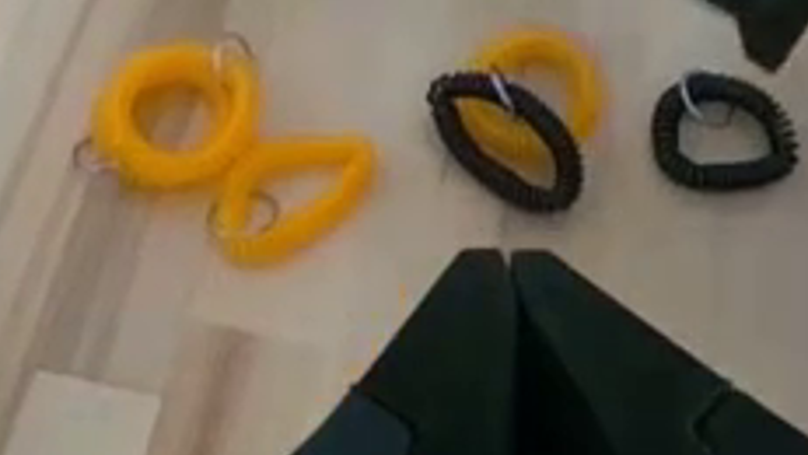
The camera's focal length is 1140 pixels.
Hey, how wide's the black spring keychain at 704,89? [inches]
2.1 inches, roughly.
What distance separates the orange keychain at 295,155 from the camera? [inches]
That's 15.4 inches.
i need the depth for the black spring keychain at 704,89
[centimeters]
It's 41.5 centimeters away.
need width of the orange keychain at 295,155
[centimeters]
Close to 3.7 centimeters.
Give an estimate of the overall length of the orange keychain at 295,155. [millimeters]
About 59 millimeters.
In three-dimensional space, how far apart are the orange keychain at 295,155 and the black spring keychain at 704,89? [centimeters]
Close to 15.1 centimeters.
